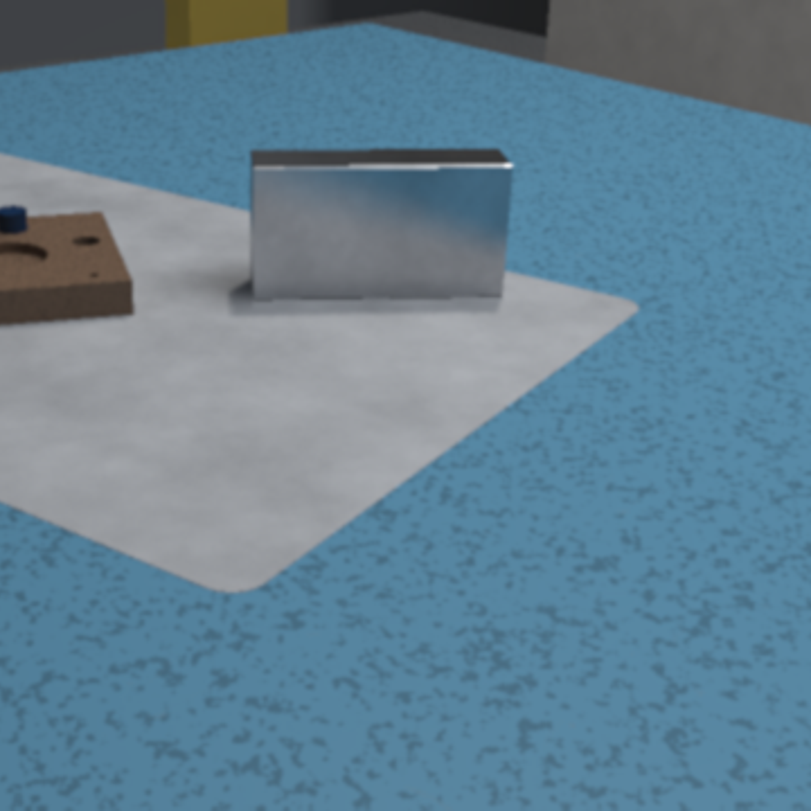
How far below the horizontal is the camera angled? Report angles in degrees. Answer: 25
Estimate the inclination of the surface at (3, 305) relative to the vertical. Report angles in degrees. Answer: 0
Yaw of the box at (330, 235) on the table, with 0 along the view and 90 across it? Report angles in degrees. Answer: 81
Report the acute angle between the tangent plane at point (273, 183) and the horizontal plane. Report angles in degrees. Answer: 90
